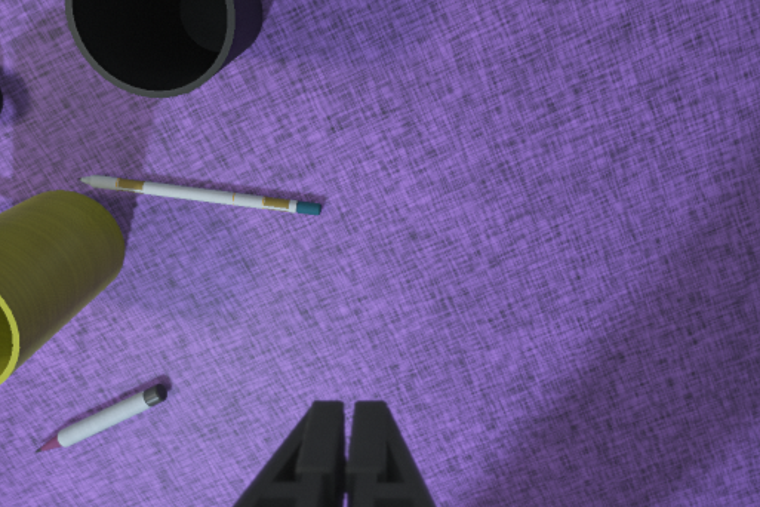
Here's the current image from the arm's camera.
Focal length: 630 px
- I'm trying to aim at the cup at (157, 9) — tell me the sideways and up/down shift. [centimetres]
- 11.9 cm left and 7.1 cm up
- Is the TCP nearer the pen at (202, 194) or the marker at (107, 417)?
- the pen
- How much should the hand move in the plane normal to the approach direction to point right at the spot at (249, 128) in centimetres?
- 8.3 cm left and 0.4 cm up
- Measure the sideways offset of the mug at (24, 274) from the jaws. [centimetres]
- 17.3 cm left
- How far should you strafe to line up with the spot at (505, 282) in centimetres?
- 7.4 cm right
